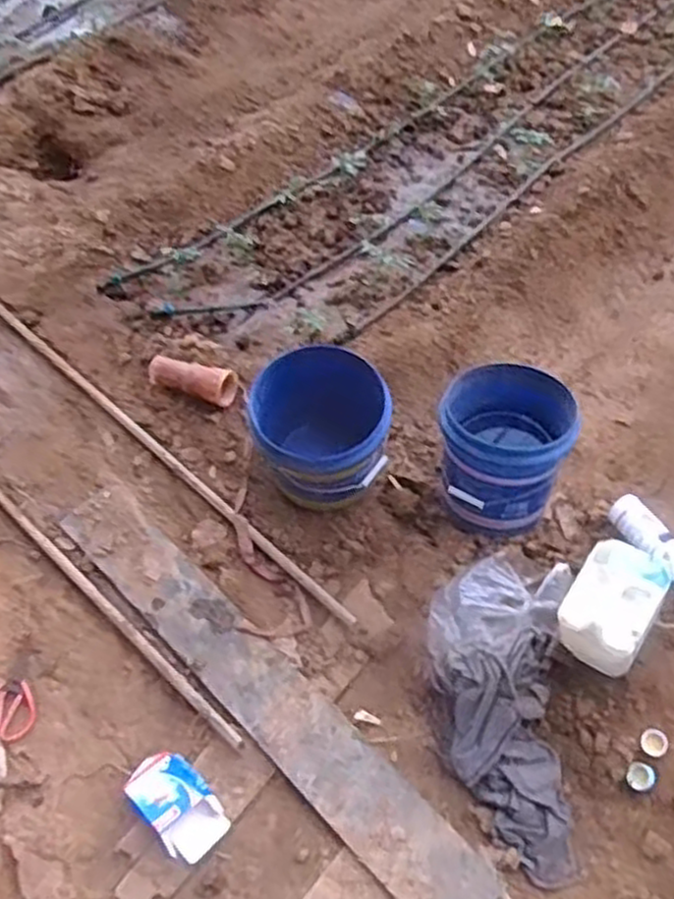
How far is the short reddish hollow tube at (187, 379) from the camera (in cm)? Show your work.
Edges: (149, 364), (237, 393)
Physical span ~ 21.4 cm
Apparent span = sqrt((237 - 149)**2 + (393 - 364)**2) = 93 px
Focal length ~ 770 px
Depth = focal length * physical span / apparent span = 770 * 21.4 / 93 = 177.2 cm
